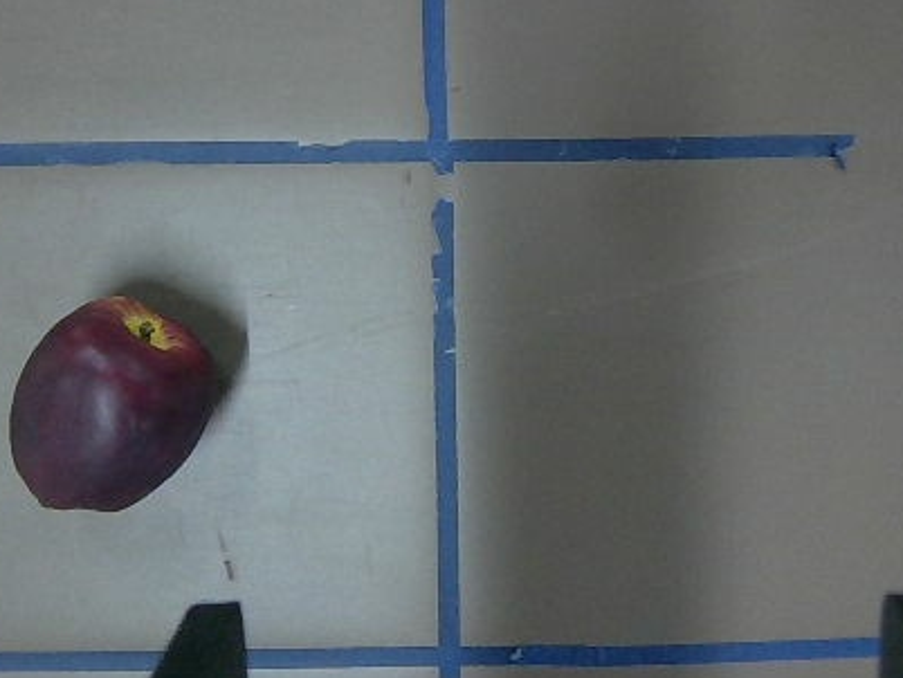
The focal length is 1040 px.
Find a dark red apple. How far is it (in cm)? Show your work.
Location: (117, 389)
Endpoints: (40, 341), (172, 473)
Size in pixels = √((172 - 40)² + (473 - 341)²) = 187 px
Actual size ≈ 7.5 cm
Depth = focal length · actual size / size in pixels = 1040 · 7.5 / 187 = 41.7 cm
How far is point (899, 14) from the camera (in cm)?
45.6
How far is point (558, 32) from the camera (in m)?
0.456
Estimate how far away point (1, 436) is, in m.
0.477
